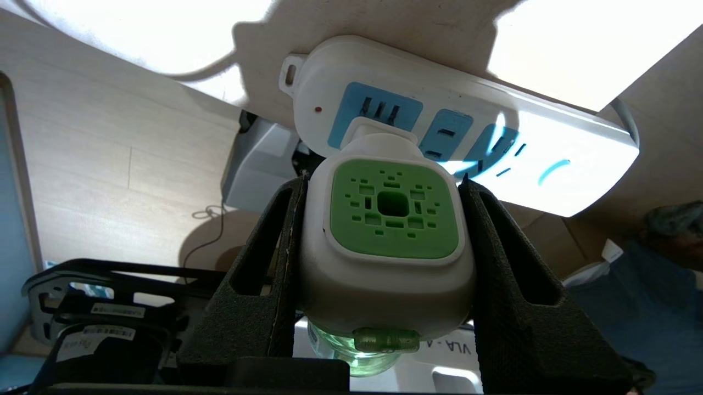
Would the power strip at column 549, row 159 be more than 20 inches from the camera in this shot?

No.

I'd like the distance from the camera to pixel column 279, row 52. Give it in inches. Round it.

7 inches.

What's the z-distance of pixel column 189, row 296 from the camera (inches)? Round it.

14 inches.

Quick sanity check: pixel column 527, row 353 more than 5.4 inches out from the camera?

No.

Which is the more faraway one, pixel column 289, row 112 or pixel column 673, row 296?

Pixel column 673, row 296.

